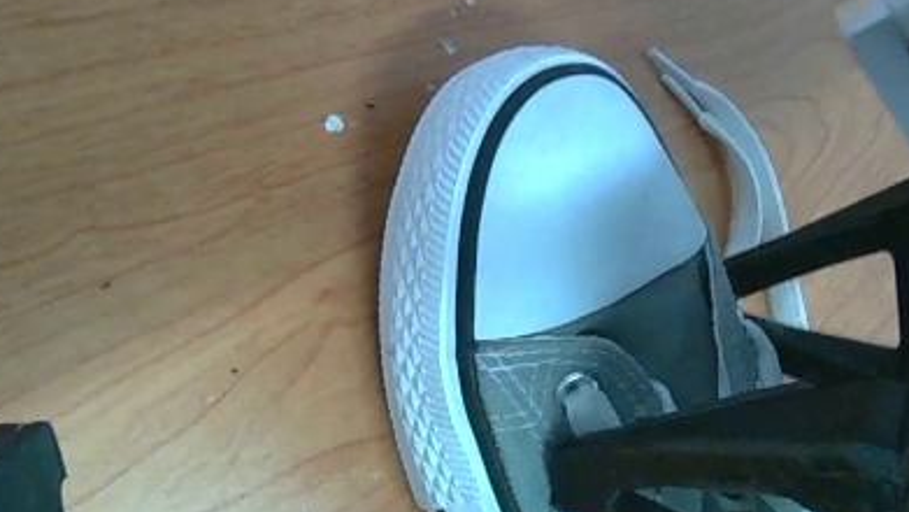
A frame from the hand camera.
Is the tool tip left of the shoe seen at 561,301? (Y/N)
Y
The shoe seen at 561,301 — how far ahead of the fingertips along the approach axis? No need to be exact.
around 9 cm
